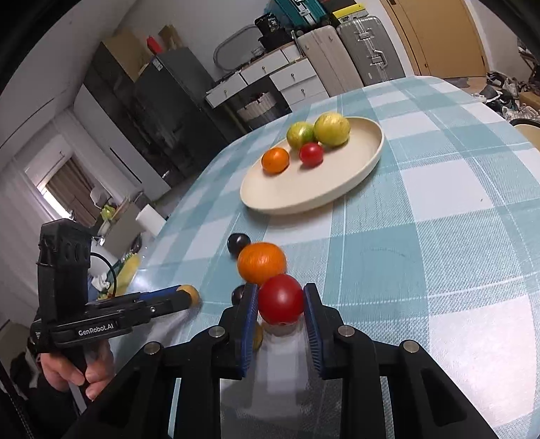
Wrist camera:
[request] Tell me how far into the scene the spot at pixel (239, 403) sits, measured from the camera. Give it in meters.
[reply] 0.112 meters
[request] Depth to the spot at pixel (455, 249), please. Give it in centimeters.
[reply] 10.6 centimeters
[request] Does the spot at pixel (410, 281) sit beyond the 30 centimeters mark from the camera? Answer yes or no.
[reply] no
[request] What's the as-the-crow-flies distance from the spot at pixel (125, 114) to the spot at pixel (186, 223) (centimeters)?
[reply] 273.9 centimeters
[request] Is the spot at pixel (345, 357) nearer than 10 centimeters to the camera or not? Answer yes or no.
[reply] yes
